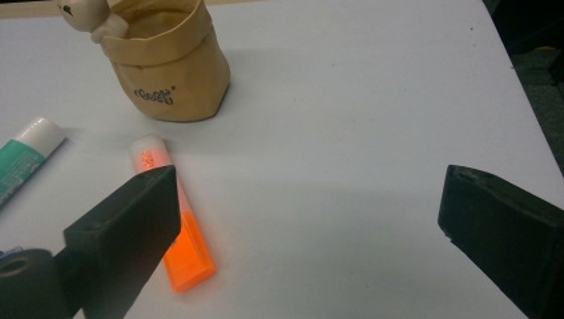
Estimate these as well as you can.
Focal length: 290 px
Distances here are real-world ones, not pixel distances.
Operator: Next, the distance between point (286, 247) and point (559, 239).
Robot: approx. 12.3 centimetres
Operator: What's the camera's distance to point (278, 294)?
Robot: approx. 15.1 centimetres
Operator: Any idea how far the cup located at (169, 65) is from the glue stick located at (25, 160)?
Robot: approx. 13.6 centimetres
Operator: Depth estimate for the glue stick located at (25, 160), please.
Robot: approx. 21.6 centimetres
